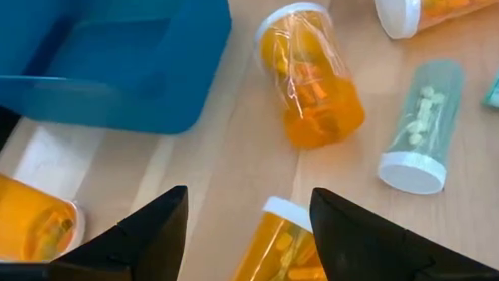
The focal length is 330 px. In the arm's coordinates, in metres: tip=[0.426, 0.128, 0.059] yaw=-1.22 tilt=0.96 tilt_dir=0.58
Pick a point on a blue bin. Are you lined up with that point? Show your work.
Blue bin: pixel (90, 44)
Going straight down, the gripper lands at: (266, 225)
Gap right in the picture ≈ -0.152 m
Gap up in the picture ≈ 0.193 m
Picture right, in the arm's axes = (cos(yaw), sin(yaw)) = (cos(-1.22), sin(-1.22)) = (0.344, -0.939)
Picture up, in the arm's axes = (-sin(yaw), cos(yaw)) = (0.939, 0.344)
Move = gap right · picture right + gap up · picture up = -0.152 · (0.344, -0.939) + 0.193 · (0.939, 0.344) = (0.129, 0.209) m
Goal = tip + move = (0.426, 0.128) + (0.129, 0.209) = (0.555, 0.337) m
Length of the move = √(0.129² + 0.209²) = 0.246 m
Lined up (within 0.02 m)? 0.246 ≥ 0.02, so no
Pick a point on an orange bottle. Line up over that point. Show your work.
Orange bottle: pixel (300, 58)
Going straight down, the gripper lands at: (266, 225)
Gap right in the picture ≈ 0.025 m
Gap up in the picture ≈ 0.082 m
Picture right, in the arm's axes = (cos(yaw), sin(yaw)) = (cos(-1.22), sin(-1.22)) = (0.344, -0.939)
Picture up, in the arm's axes = (-sin(yaw), cos(yaw)) = (0.939, 0.344)
Move = gap right · picture right + gap up · picture up = 0.025 · (0.344, -0.939) + 0.082 · (0.939, 0.344) = (0.086, 0.005) m
Goal = tip + move = (0.426, 0.128) + (0.086, 0.005) = (0.512, 0.133) m
Length of the move = √(0.086² + 0.005²) = 0.086 m
Lined up before the move (within 0.02 m)? 0.086 ≥ 0.02, so no
